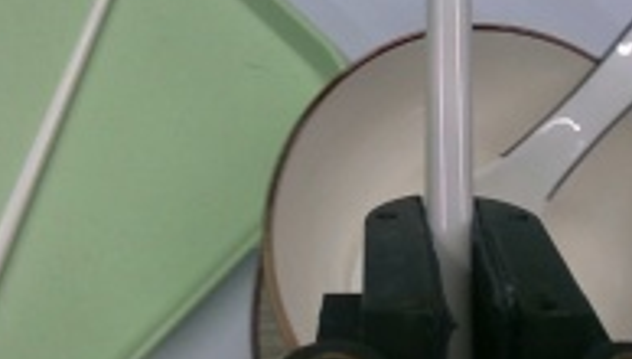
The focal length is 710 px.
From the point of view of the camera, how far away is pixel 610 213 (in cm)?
20.0

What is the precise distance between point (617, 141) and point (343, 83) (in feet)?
0.259

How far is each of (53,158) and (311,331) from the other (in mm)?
121

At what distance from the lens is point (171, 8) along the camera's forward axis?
26.6cm

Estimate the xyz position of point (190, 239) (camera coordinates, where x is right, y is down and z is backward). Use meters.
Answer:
(-0.041, 0.021, -0.243)

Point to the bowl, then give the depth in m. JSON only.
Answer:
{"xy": [607, 217], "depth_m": 0.202}

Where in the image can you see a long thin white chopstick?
(447,21)

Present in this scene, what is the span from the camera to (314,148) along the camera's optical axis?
191 mm

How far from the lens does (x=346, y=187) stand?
8.25 inches

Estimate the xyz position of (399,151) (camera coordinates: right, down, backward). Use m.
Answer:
(0.026, -0.008, -0.213)

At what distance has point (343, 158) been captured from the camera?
20.2 cm

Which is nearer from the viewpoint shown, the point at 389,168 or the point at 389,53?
the point at 389,53

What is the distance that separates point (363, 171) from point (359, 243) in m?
0.023

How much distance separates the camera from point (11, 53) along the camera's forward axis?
0.261 meters

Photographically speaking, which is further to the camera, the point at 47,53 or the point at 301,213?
the point at 47,53

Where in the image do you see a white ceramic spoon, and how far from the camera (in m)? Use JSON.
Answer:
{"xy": [607, 96], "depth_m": 0.183}

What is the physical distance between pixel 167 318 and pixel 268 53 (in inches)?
3.91

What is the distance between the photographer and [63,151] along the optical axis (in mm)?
251

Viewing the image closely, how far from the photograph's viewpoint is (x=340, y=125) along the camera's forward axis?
194mm

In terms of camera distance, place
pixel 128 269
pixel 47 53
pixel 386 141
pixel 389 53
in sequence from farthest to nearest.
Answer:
pixel 47 53
pixel 128 269
pixel 386 141
pixel 389 53
